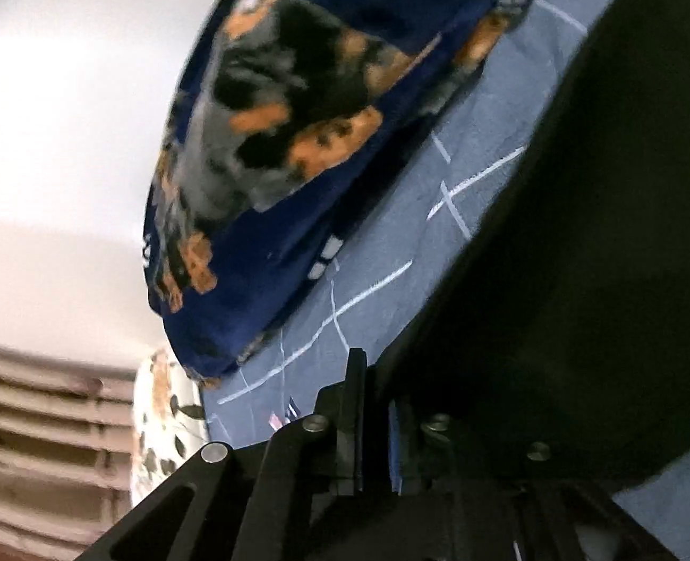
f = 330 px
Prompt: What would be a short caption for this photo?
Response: Gripper over dark cloth on blue fabric

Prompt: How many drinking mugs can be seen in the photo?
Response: None

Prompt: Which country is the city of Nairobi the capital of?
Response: Kenya

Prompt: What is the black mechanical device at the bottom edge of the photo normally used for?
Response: It is used for grasping and holding objects.

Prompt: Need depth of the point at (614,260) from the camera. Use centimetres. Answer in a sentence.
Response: The depth is 9.4 cm.

